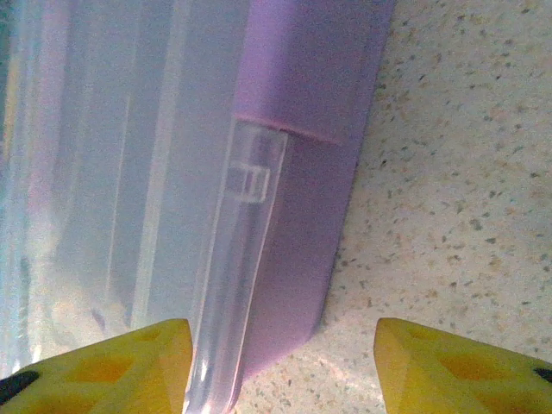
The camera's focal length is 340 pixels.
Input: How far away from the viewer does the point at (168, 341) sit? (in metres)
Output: 0.076 metres
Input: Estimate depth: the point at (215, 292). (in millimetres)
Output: 105 millimetres
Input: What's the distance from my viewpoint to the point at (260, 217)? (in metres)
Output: 0.098 metres
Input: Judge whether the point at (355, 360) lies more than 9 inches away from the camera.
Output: No
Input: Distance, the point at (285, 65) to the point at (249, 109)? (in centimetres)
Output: 1.4 centimetres
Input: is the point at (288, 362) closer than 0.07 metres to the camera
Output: No
